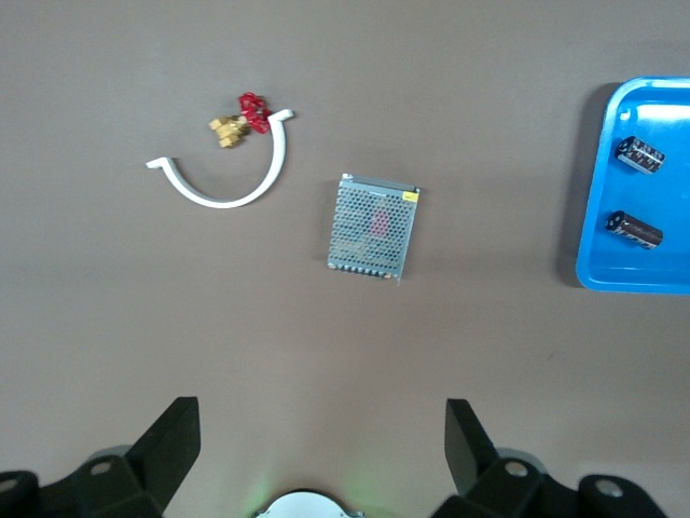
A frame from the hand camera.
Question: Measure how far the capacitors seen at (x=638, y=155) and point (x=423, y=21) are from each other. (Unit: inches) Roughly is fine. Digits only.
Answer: 12

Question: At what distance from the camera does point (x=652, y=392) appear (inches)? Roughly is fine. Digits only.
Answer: 25

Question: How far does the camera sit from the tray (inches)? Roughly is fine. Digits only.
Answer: 21

